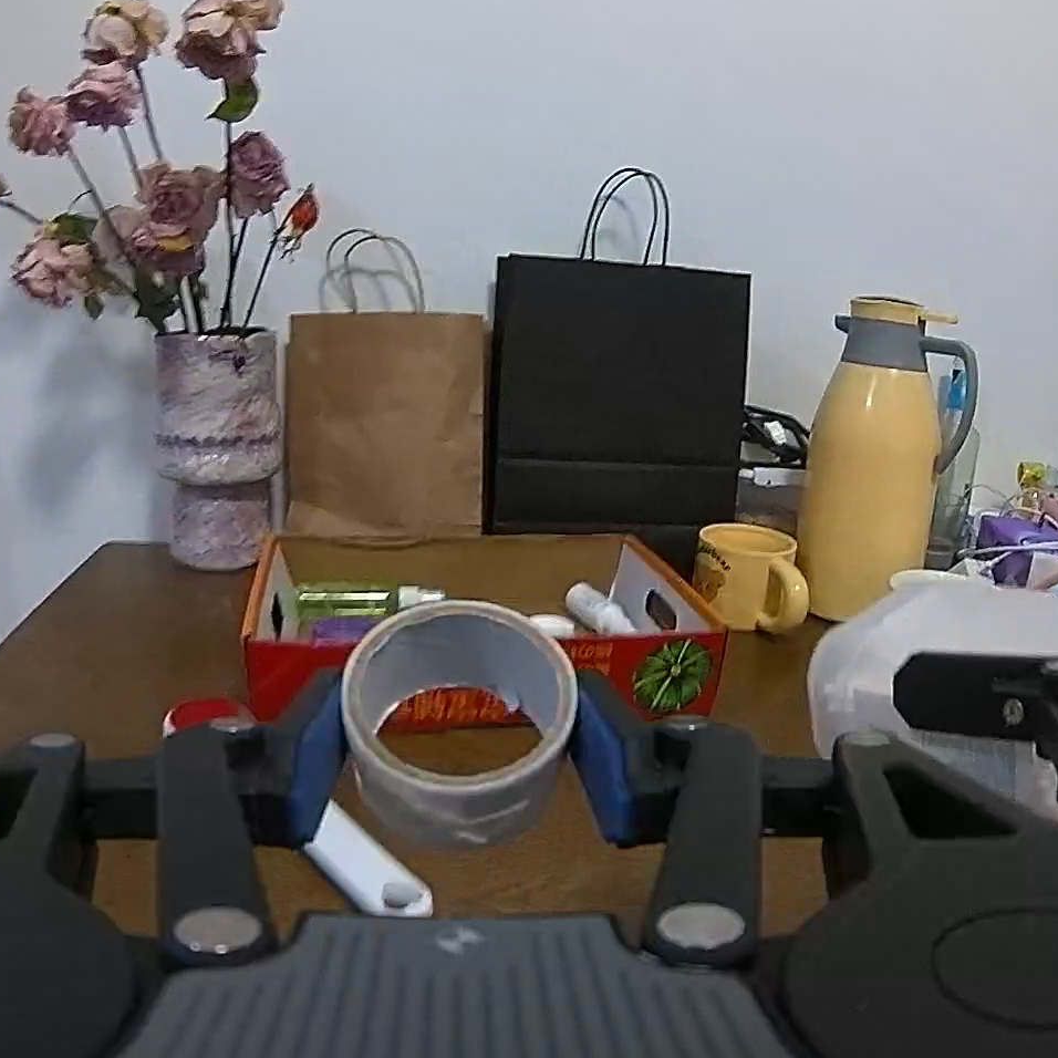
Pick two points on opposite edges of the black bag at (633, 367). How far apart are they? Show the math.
Real size ≈ 25.9 cm
Edge pixels: (491, 357), (745, 375)
Size in pixels = √((745 − 491)² + (375 − 357)²) = 255 px
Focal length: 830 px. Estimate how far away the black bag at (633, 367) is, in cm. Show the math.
Depth = focal length × real size / size in pixels = 830 × 25.9 / 255 = 84.3 cm
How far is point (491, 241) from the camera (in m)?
0.870
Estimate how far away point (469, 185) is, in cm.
85.4
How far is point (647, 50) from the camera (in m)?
0.826
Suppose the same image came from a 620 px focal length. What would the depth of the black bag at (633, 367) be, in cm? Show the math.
Depth = focal length × real size / size in pixels = 620 × 25.9 / 255 = 63.0 cm
